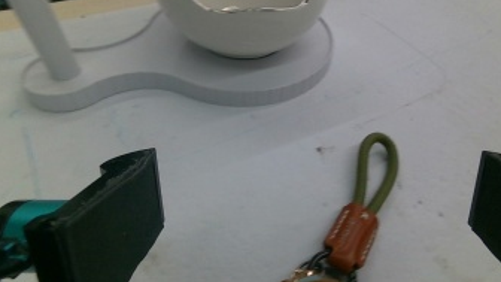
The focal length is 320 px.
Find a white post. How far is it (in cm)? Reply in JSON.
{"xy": [55, 47], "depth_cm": 22.0}
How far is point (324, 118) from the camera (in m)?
0.25
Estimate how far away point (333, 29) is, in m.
0.34
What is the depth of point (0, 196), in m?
0.19
